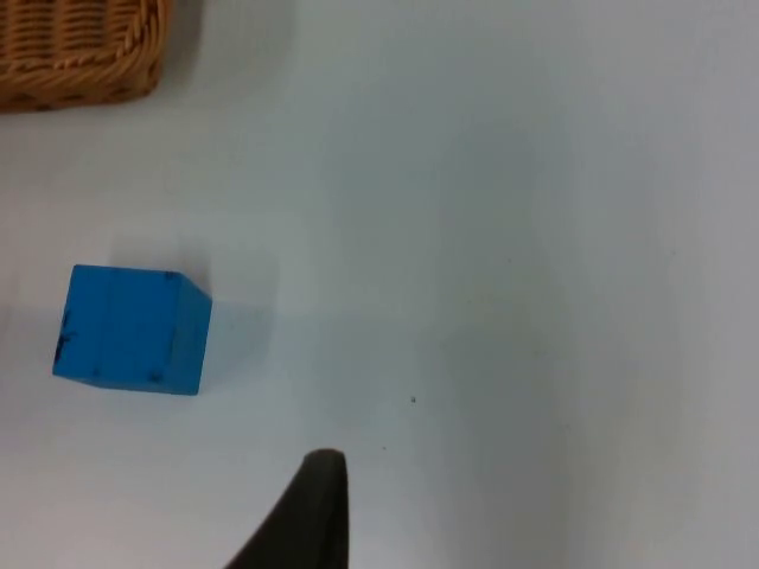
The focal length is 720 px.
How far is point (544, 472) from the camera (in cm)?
33.5
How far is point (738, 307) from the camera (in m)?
0.35
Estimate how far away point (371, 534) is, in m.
0.33
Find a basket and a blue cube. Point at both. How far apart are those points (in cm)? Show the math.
Basket: at (74, 55), depth ≈ 32.6 cm
Blue cube: at (131, 331), depth ≈ 31.1 cm
Difference across the image ≈ 12.7 cm
Depth difference = 32.6 − 31.1 = 1.5 cm
Total distance = √(difference across the image² + depth difference²) = √(12.7² + 1.5²) = 12.8 cm
